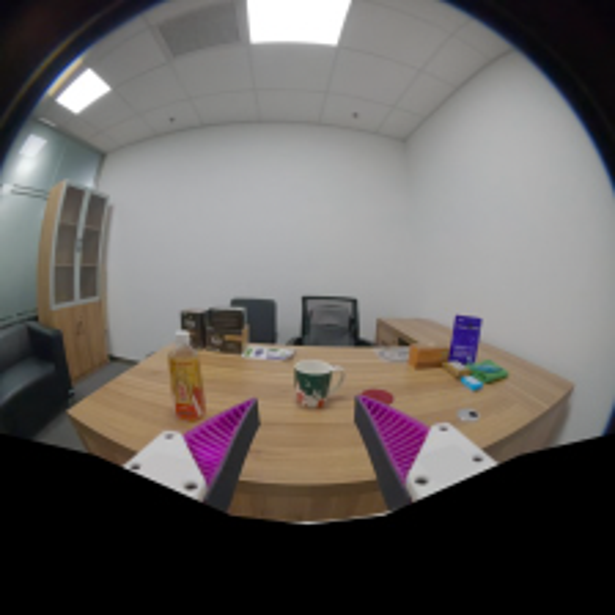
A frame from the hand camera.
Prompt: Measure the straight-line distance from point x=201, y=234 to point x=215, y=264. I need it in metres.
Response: 0.30 m

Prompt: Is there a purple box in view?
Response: yes

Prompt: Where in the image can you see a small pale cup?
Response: x=314, y=385

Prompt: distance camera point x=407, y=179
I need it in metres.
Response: 1.99 m

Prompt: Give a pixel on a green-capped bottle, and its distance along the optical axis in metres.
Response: I can't spot any green-capped bottle.

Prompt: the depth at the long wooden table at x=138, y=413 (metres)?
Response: 0.38 m

